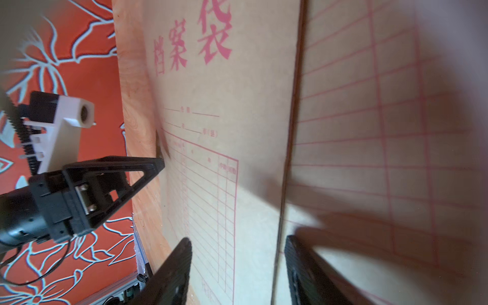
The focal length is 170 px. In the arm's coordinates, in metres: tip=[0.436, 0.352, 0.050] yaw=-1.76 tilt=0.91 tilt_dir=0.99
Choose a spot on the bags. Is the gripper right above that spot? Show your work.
Bags: at (280, 238)
Where the gripper would land: (262, 232)
Error right in the image ≈ 0.013 m
Error up in the image ≈ 0.002 m
Image right, in the arm's axes = (cos(yaw), sin(yaw)) = (cos(-1.76), sin(-1.76)) = (-0.188, -0.982)
Image up, in the arm's axes = (-sin(yaw), cos(yaw)) = (0.982, -0.188)
Move = error right × image right + error up × image up = 0.013 × (-0.188, -0.982) + 0.002 × (0.982, -0.188) = (0.000, -0.013) m
Goal = tip + move = (0.436, 0.352) + (0.000, -0.013) = (0.436, 0.339) m
Distance to move = √(0.000² + (-0.013)²) = 0.013 m
Lined up (within 0.02 m)? 0.013 < 0.02, so yes
